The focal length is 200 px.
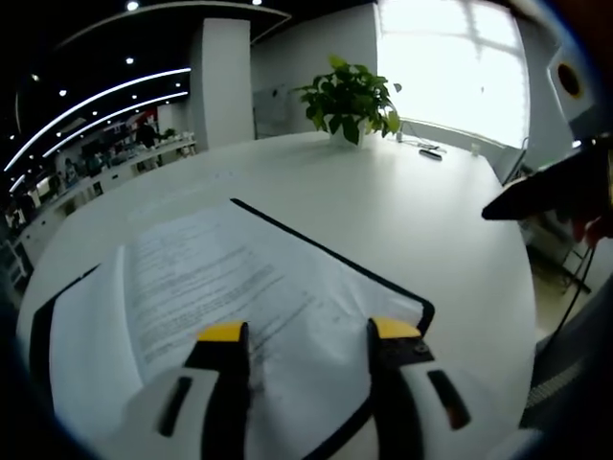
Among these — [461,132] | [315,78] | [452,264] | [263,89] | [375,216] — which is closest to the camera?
[452,264]

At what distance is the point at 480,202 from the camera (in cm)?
30.6

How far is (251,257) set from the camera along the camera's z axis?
18.0cm

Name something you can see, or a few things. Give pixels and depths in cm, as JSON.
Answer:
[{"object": "printed page", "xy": [240, 278], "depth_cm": 15.6}]

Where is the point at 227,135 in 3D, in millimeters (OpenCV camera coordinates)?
(-1113, -1286, 2390)

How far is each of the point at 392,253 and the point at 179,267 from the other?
0.698ft

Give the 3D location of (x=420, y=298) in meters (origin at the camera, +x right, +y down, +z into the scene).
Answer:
(0.093, 0.057, 0.141)

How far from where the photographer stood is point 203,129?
7.137ft

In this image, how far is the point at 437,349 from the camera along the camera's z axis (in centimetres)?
10.1

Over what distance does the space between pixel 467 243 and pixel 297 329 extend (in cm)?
22.9

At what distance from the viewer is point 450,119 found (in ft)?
4.880

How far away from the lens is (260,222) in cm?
23.8

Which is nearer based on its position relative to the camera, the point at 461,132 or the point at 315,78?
the point at 315,78

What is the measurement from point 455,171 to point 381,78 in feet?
1.385

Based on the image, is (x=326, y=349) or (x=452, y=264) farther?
(x=452, y=264)

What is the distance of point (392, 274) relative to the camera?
6.62 inches

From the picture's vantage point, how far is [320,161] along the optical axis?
513 millimetres

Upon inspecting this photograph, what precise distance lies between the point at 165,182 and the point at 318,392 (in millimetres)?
615
